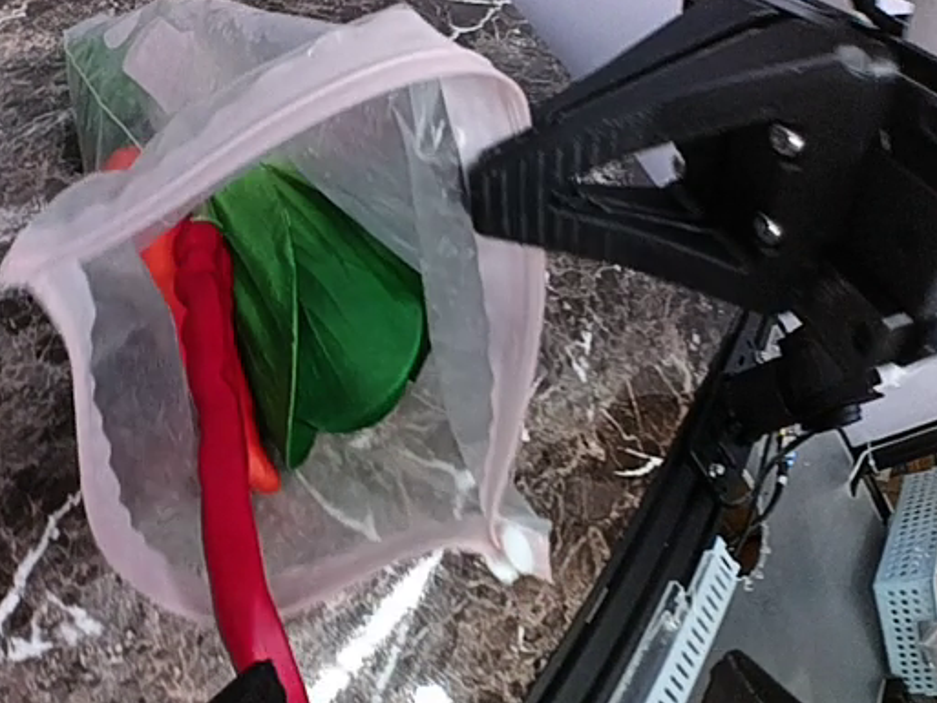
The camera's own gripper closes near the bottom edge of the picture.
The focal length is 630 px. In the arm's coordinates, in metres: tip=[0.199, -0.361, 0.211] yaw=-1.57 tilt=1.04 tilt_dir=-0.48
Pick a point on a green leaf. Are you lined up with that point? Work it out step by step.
Green leaf: at (331, 324)
Spot straight below the gripper: (214, 648)
Error right in the image ≈ 0.012 m
Error up in the image ≈ 0.126 m
Image right, in the arm's axes = (cos(yaw), sin(yaw)) = (cos(-1.57), sin(-1.57)) = (0.001, -1.000)
Image up, in the arm's axes = (-sin(yaw), cos(yaw)) = (1.000, 0.001)
Move = error right · image right + error up · image up = 0.012 · (0.001, -1.000) + 0.126 · (1.000, 0.001) = (0.126, -0.012) m
Goal = tip + move = (0.199, -0.361) + (0.126, -0.012) = (0.325, -0.373) m
Distance to move = √(0.126² + (-0.012)²) = 0.127 m
Lined up (within 0.02 m)? 0.127 ≥ 0.02, so no
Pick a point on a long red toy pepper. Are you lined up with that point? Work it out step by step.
Long red toy pepper: at (251, 625)
Spot straight below the gripper: (214, 648)
Error right in the image ≈ -0.016 m, after correcting for the viewing angle (in raw pixels, the point is right of the landing spot)
Error up in the image ≈ 0.011 m
Image right, in the arm's axes = (cos(yaw), sin(yaw)) = (cos(-1.57), sin(-1.57)) = (0.001, -1.000)
Image up, in the arm's axes = (-sin(yaw), cos(yaw)) = (1.000, 0.001)
Move = error right · image right + error up · image up = -0.016 · (0.001, -1.000) + 0.011 · (1.000, 0.001) = (0.011, 0.016) m
Goal = tip + move = (0.199, -0.361) + (0.011, 0.016) = (0.210, -0.345) m
Distance to move = √(0.011² + 0.016²) = 0.019 m
Lined up (within 0.02 m)? 0.019 < 0.02, so yes
